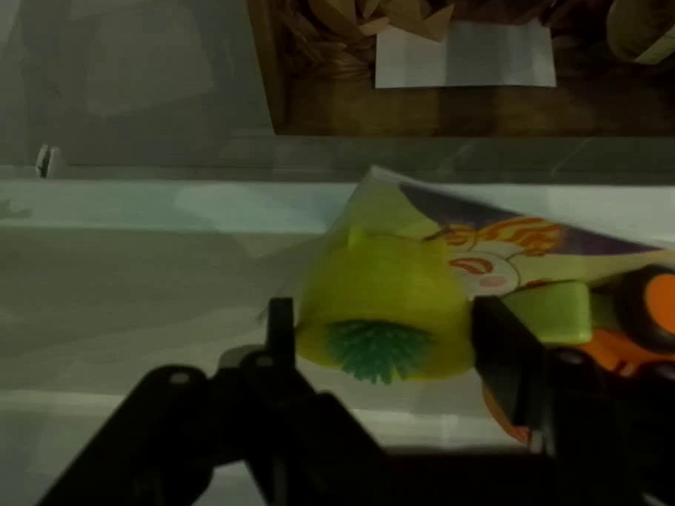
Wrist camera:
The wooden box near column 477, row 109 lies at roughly 403 mm from the camera.
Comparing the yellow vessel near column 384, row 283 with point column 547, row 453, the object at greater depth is the yellow vessel near column 384, row 283.
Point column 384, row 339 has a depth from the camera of 164 mm.
